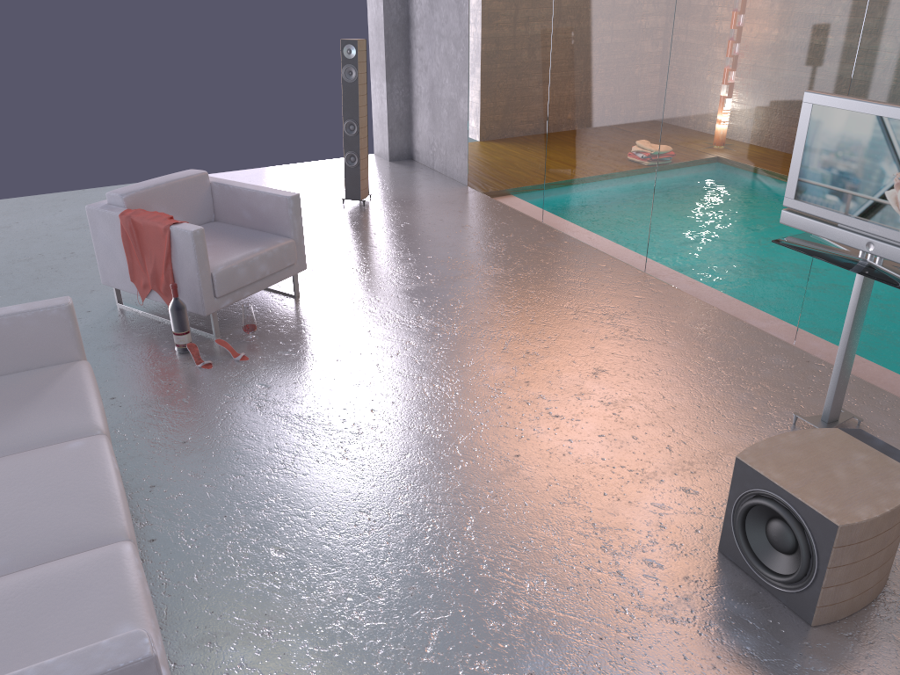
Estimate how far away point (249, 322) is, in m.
4.783
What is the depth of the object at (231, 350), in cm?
464.9
